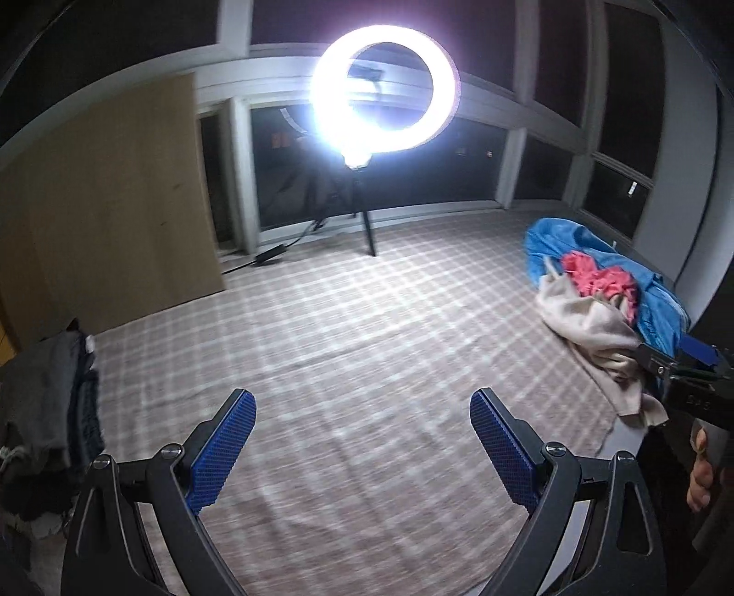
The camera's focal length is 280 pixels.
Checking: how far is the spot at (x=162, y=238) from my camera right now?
15.1 inches
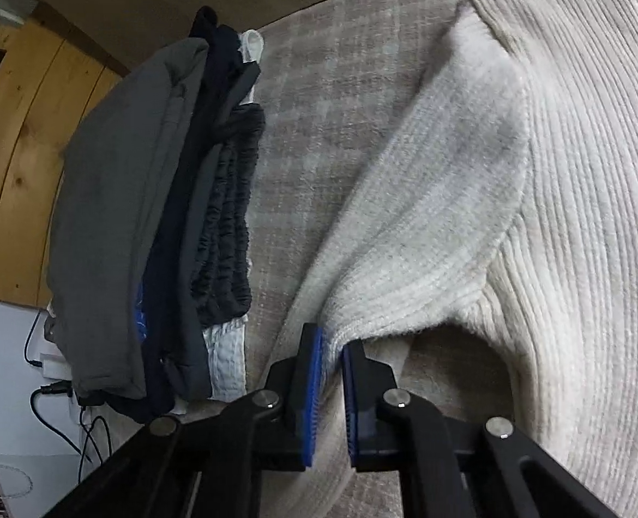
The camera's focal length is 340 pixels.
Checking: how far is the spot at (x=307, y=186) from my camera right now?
7.4 inches
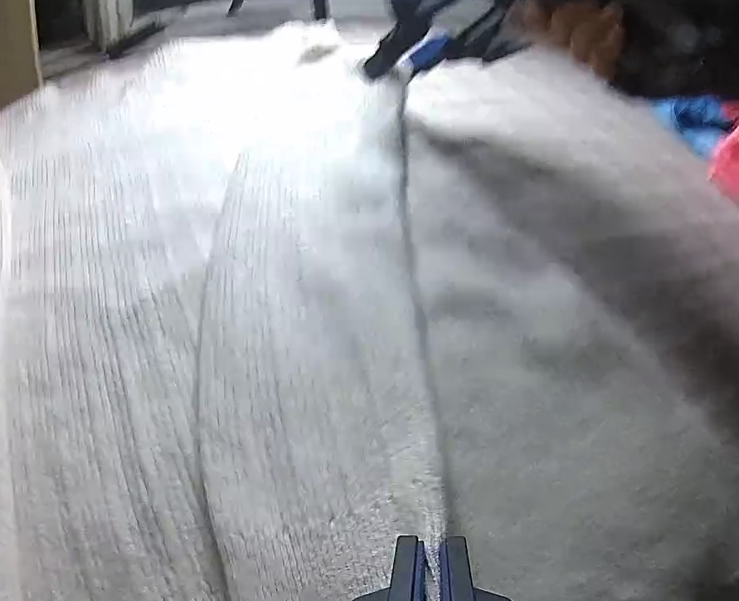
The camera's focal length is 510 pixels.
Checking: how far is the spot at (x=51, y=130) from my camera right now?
14.1 inches
